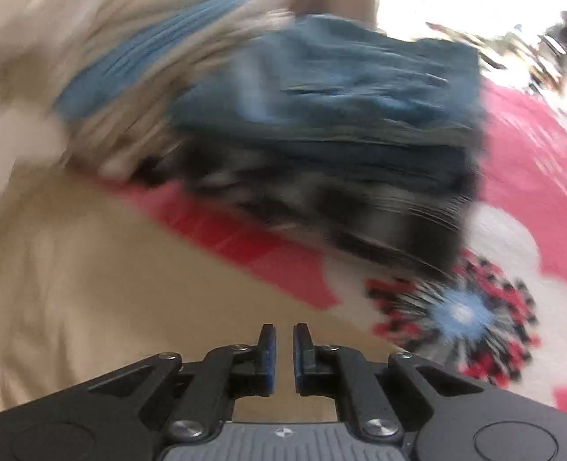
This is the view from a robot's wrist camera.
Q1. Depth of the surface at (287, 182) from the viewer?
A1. Roughly 9.1 in.

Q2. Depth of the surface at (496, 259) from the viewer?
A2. Roughly 9.0 in.

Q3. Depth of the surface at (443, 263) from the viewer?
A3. Roughly 7.3 in.

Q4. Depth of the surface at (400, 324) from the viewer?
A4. Roughly 8.0 in.

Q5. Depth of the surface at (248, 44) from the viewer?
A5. Roughly 10.6 in.

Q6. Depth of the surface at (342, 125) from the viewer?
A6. Roughly 8.1 in.

